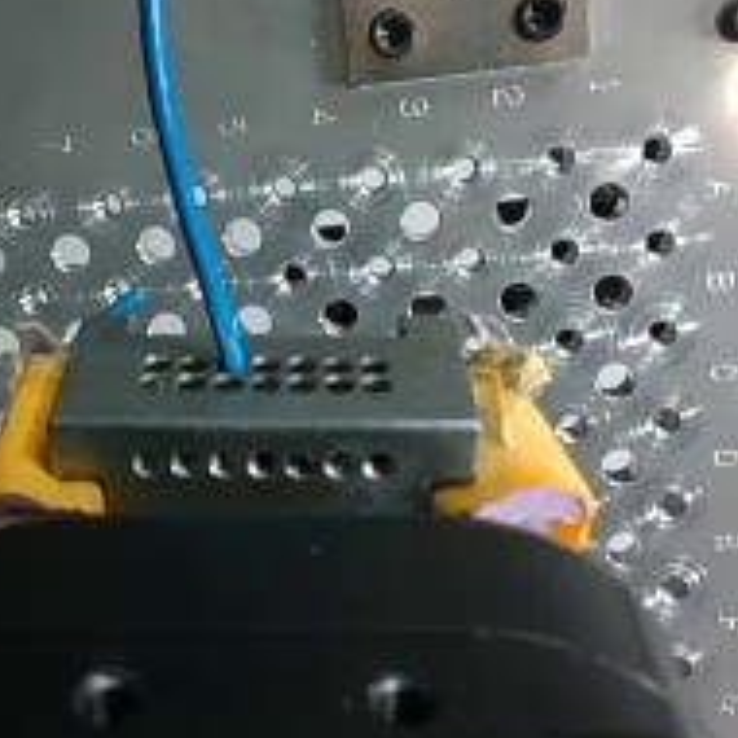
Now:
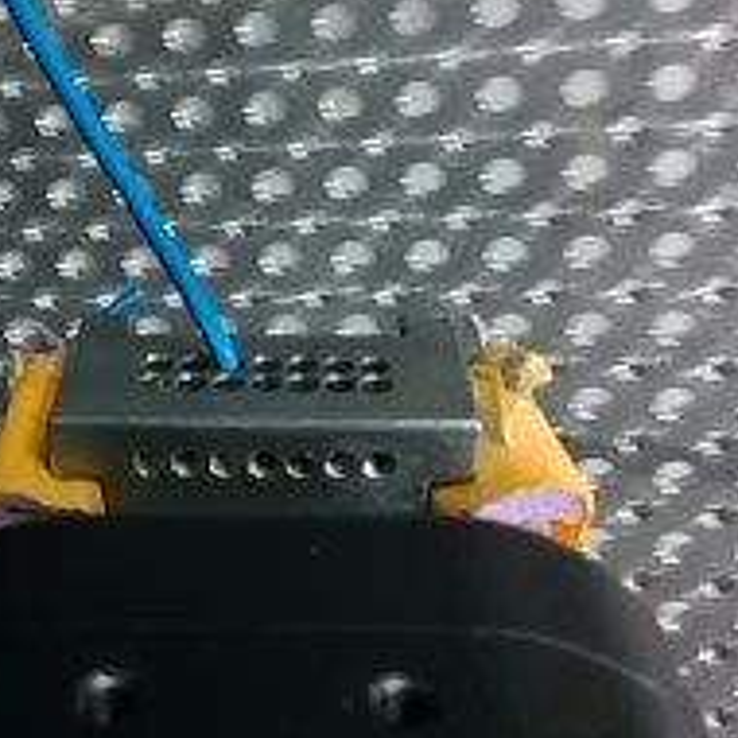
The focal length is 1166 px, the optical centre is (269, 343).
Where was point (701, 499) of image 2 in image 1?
out of view
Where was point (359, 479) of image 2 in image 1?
moved
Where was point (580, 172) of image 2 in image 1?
hidden
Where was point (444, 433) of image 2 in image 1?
moved
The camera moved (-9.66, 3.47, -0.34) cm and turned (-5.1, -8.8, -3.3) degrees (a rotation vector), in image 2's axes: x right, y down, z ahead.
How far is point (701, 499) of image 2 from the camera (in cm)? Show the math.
In image 1: out of view, so can't triangulate
Depth ≈ 32.6 cm
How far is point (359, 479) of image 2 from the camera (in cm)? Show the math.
In image 1: it moved, so can't triangulate
Depth ≈ 11.9 cm
